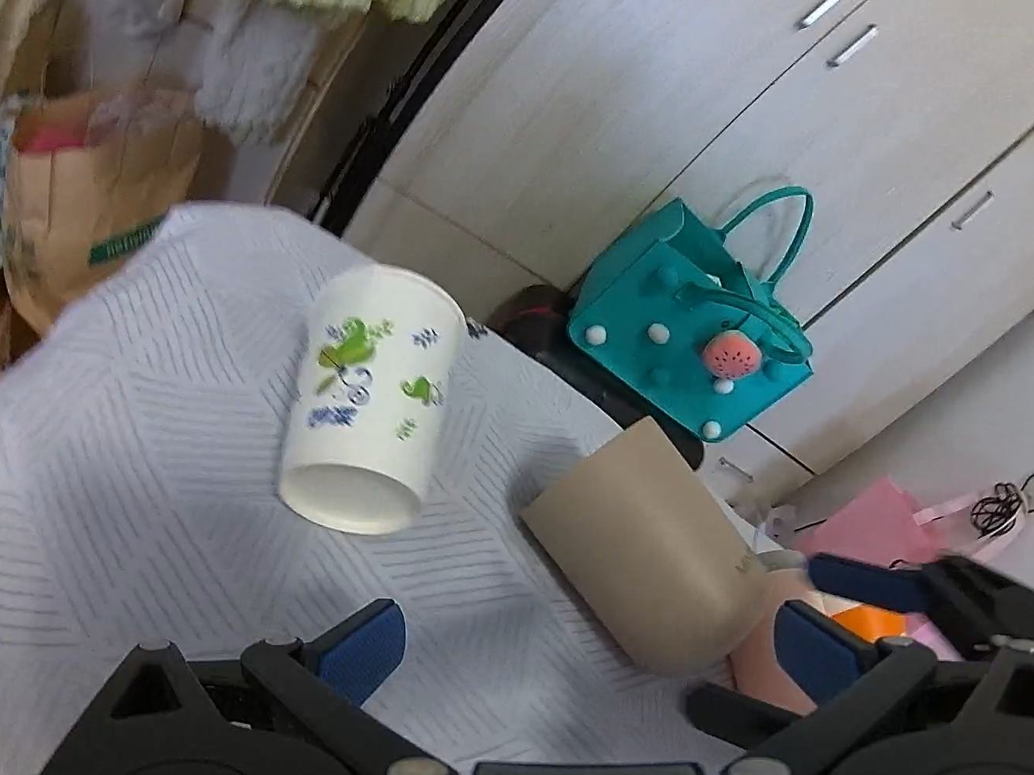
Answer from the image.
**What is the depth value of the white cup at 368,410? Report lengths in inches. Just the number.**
6.9

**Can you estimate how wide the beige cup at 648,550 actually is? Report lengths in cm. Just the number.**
7.4

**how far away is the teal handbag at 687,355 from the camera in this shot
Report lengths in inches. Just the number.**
28.7

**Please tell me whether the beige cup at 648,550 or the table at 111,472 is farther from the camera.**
beige cup

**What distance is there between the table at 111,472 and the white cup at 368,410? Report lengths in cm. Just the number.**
9.7

